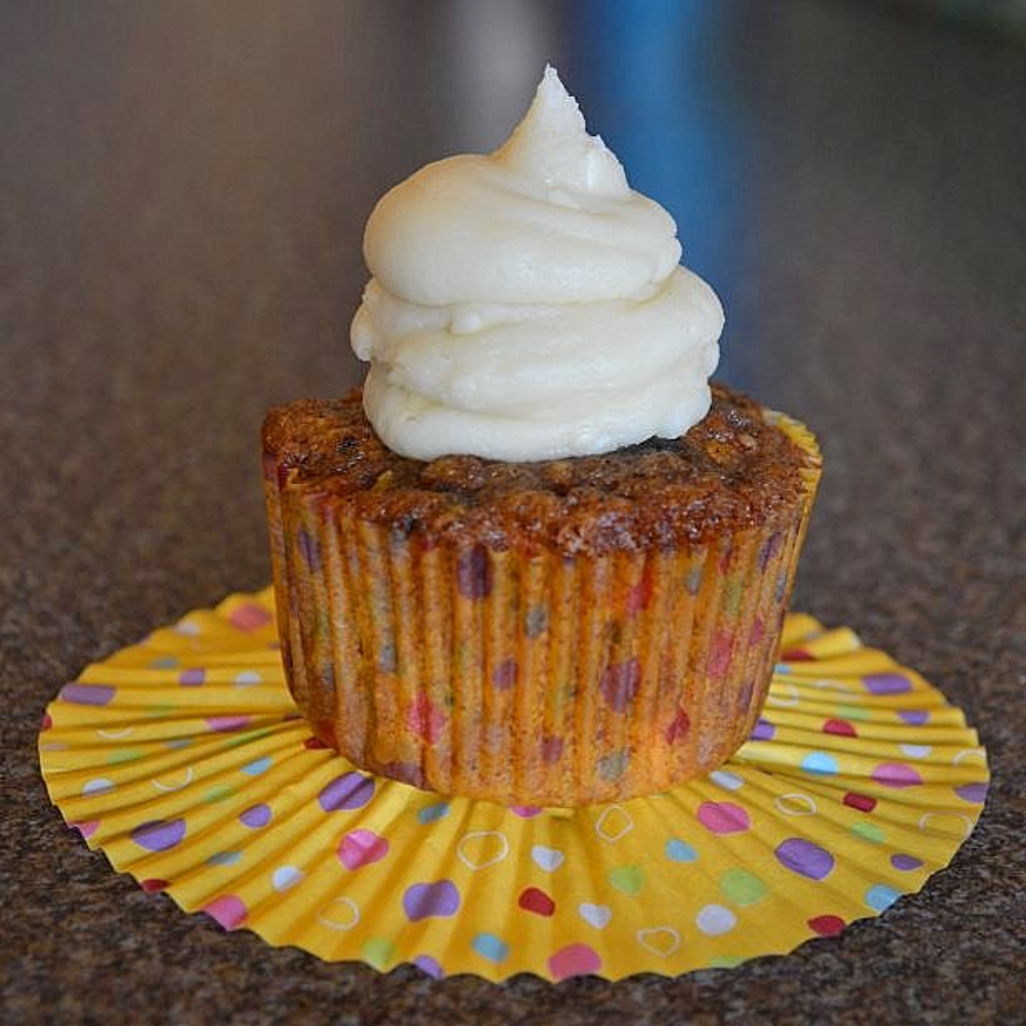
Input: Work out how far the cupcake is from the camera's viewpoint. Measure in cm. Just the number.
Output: 25.7
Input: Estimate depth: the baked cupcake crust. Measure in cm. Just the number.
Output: 25.9
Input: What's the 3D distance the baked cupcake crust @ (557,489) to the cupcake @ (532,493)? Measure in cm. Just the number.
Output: 0.4
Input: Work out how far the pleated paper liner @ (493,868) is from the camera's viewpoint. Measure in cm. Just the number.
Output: 25.8
